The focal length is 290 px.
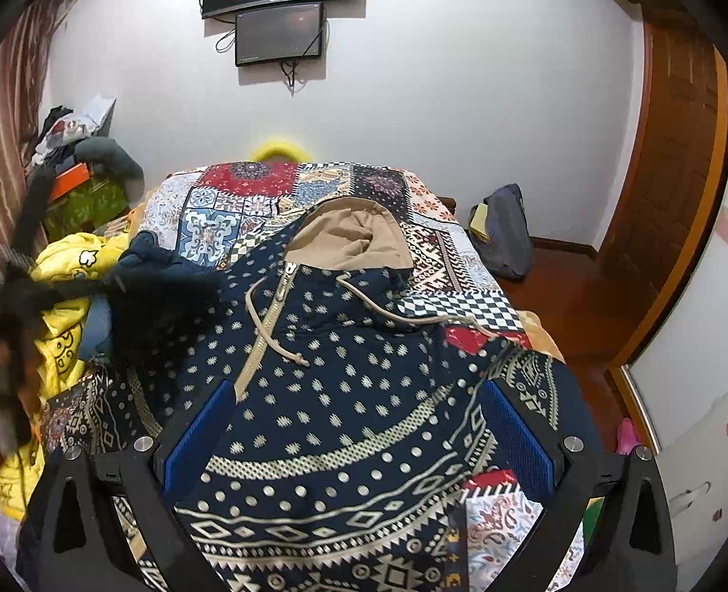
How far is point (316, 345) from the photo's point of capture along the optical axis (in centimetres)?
30.5

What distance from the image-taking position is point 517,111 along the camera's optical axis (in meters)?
1.119

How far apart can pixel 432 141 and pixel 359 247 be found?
109.8 centimetres

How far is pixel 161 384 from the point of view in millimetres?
250

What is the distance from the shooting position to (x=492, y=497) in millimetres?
186

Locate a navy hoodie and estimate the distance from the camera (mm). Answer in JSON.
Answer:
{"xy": [346, 375], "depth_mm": 284}

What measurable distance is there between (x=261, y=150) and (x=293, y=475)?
1.417 meters

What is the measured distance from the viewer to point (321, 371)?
0.284m

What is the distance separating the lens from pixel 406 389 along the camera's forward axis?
10.97 inches

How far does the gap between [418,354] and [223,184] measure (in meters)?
0.581

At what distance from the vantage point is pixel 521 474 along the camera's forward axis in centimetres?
6.9

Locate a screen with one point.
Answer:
[279,32]

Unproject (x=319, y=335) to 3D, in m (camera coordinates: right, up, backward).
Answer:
(-0.048, -0.042, -0.309)

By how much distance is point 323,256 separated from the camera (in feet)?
1.438

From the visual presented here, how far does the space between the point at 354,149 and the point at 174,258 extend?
3.474 feet

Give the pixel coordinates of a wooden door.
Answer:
(673, 175)

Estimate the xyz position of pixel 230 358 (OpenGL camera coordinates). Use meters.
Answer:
(-0.143, -0.067, -0.288)

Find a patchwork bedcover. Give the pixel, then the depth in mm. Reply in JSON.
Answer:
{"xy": [279, 194], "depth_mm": 623}

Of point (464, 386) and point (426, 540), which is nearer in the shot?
point (426, 540)

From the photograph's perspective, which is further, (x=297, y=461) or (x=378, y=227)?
(x=378, y=227)

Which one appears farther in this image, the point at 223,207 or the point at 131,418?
the point at 223,207

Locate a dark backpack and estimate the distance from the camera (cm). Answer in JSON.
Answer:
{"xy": [502, 233], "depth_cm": 129.5}
